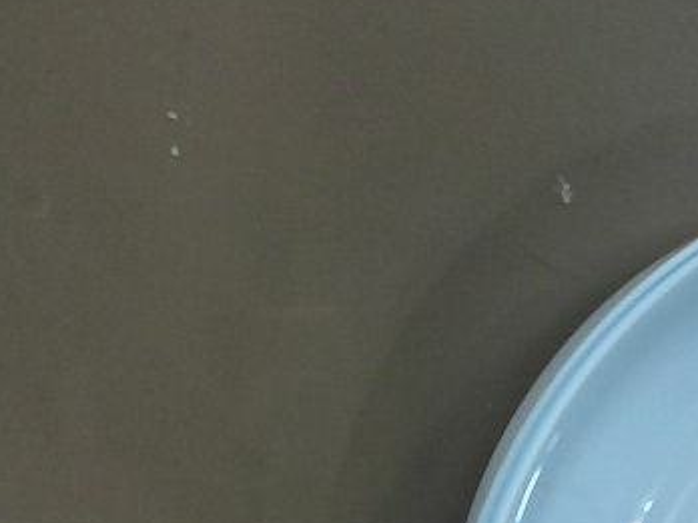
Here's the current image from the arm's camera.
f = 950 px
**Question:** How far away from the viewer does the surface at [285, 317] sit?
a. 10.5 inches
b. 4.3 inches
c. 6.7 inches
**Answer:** c.

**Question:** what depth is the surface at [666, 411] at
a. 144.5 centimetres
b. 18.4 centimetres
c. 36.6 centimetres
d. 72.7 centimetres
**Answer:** b.

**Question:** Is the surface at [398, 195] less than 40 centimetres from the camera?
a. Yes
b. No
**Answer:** a.

